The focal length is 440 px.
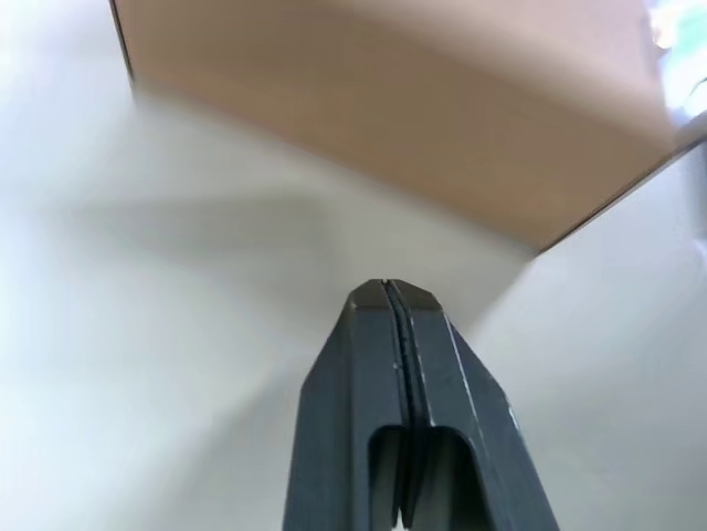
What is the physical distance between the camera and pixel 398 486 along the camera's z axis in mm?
62

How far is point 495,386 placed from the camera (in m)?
0.06

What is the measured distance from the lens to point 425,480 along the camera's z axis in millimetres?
62

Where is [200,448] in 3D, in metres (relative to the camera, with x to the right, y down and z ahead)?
(-0.037, 0.043, 0.104)

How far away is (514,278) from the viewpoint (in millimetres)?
151

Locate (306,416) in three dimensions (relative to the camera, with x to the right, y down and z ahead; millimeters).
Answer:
(-7, 21, 62)

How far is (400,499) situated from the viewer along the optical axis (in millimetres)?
63

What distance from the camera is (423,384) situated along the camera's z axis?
6.1cm

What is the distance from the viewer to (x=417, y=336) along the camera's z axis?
68 mm

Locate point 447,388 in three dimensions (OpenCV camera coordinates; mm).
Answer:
(13, 17, 61)

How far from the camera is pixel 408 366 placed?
0.07 m

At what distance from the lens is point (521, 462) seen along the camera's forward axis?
0.185 feet
